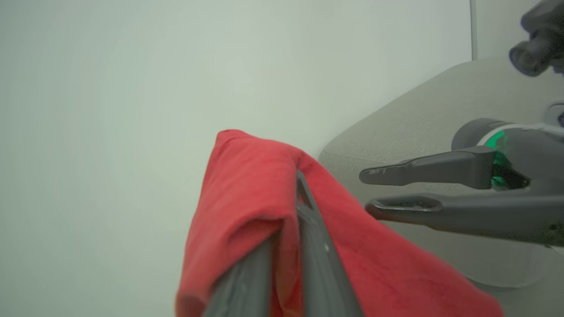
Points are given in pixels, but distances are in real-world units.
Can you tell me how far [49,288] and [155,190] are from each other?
302mm

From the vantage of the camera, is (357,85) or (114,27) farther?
(357,85)

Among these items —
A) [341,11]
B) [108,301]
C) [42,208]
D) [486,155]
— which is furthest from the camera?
[341,11]

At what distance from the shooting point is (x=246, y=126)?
2.090 feet

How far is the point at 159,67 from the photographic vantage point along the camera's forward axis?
50.3cm

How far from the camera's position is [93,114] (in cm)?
44.8

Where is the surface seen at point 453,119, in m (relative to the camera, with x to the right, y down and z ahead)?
(0.431, -0.098, 0.541)

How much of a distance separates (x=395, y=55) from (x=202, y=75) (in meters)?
0.825

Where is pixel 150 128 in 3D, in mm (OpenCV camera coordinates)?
(-303, -70, 508)

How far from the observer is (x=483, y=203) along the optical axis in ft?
0.318

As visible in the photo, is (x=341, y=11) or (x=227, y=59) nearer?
(x=227, y=59)

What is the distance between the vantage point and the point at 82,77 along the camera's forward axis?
0.430 m

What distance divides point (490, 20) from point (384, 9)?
81.2 cm

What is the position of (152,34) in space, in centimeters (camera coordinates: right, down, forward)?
(-28.5, -27.5, 48.5)

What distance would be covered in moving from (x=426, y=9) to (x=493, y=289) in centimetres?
118.2

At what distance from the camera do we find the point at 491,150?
14.3cm

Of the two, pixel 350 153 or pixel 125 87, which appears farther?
pixel 350 153

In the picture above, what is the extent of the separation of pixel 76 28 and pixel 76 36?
15 millimetres

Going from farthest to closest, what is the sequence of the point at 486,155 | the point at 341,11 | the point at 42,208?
the point at 341,11
the point at 42,208
the point at 486,155

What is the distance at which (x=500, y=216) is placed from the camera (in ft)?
0.309

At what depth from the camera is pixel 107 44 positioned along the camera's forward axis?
0.445m

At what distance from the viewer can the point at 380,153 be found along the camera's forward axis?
1.856 ft

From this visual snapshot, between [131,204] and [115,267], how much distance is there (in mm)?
160
